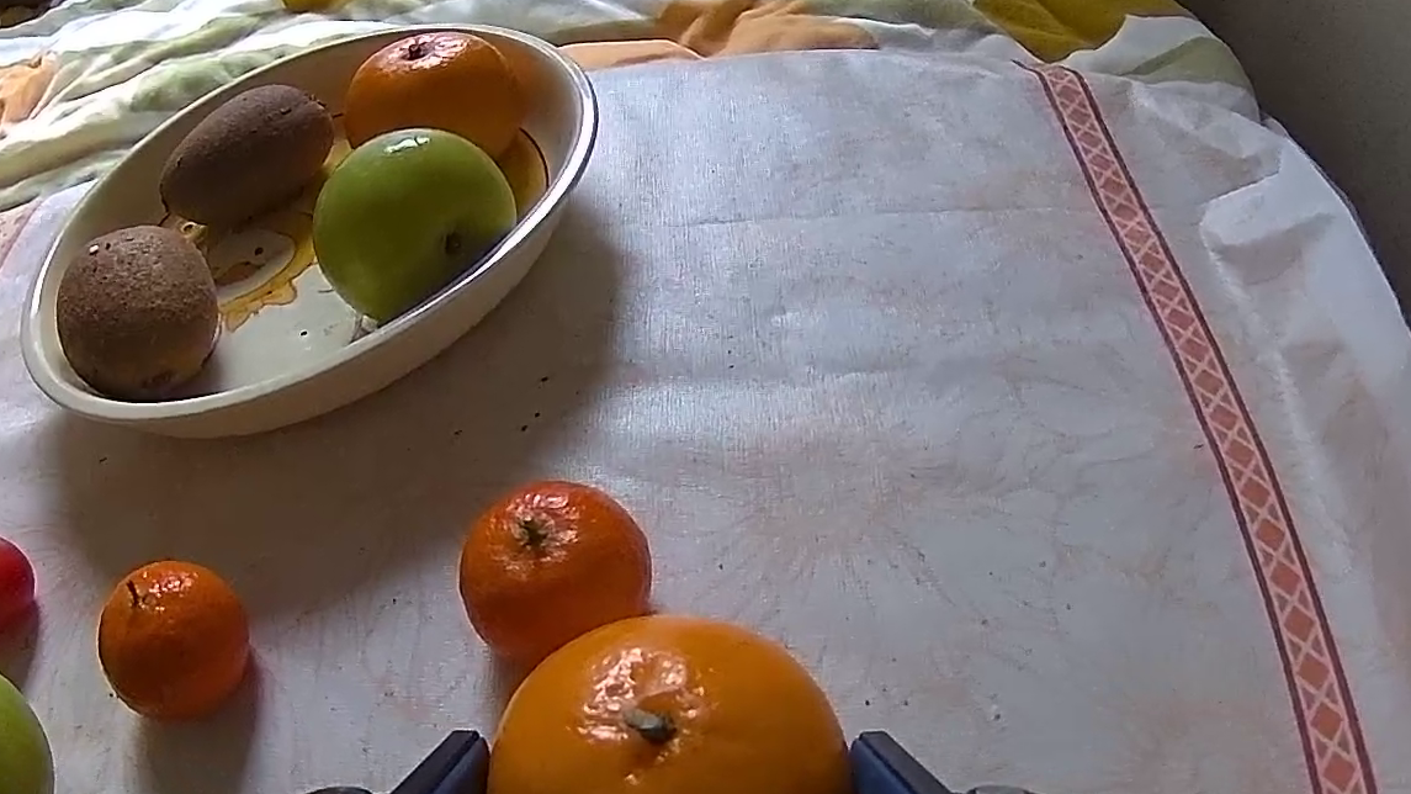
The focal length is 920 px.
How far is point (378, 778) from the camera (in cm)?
18.2
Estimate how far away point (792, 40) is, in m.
0.610
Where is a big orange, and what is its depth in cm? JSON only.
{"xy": [666, 784], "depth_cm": 11.4}
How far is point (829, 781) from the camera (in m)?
0.121
